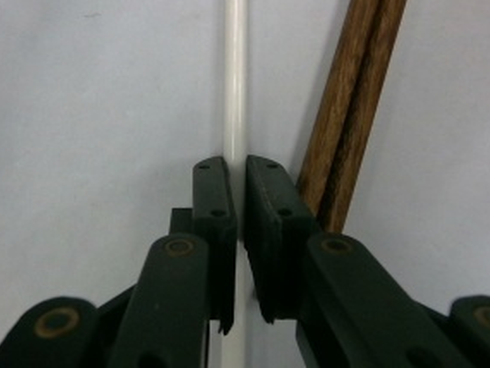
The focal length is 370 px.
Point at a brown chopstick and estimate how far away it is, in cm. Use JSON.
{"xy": [344, 119], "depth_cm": 10.5}
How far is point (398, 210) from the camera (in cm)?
11.0
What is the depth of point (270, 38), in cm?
10.3
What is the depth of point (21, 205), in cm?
10.9
